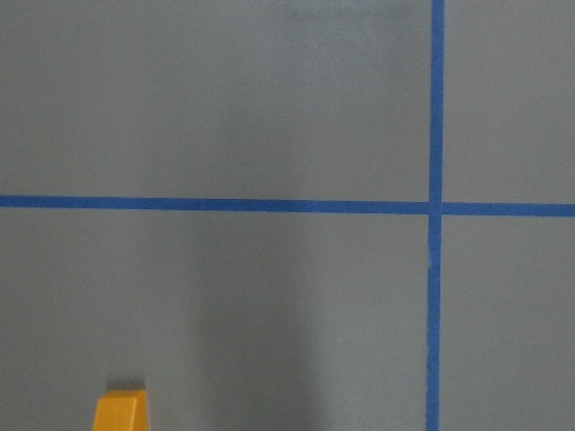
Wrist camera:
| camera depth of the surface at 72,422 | 39.6 centimeters. |
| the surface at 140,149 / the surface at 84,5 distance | 13.2 centimeters. |
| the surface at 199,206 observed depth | 39.0 centimeters. |
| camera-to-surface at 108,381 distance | 39.4 centimeters. |
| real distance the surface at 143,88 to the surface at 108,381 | 24.1 centimeters. |
